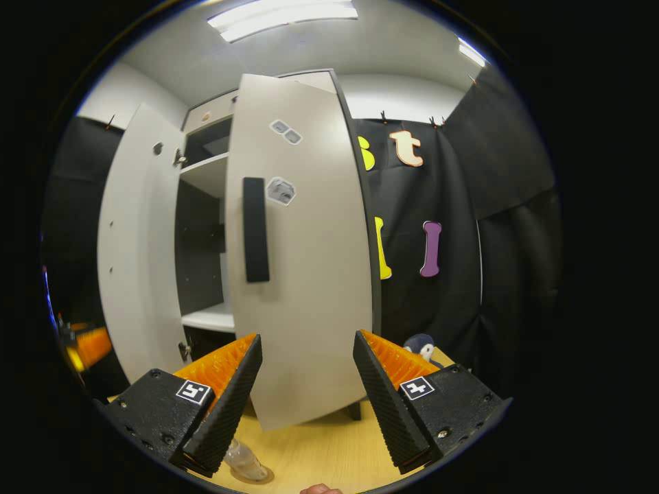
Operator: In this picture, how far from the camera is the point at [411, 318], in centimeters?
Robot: approx. 85.3 cm
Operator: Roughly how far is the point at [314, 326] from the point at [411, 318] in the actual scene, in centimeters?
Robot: approx. 74.2 cm
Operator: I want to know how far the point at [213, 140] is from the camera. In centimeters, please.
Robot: approx. 51.7 cm
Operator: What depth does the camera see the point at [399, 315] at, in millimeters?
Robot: approx. 858 mm
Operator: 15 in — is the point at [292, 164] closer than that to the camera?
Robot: yep
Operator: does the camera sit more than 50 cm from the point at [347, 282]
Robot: nope
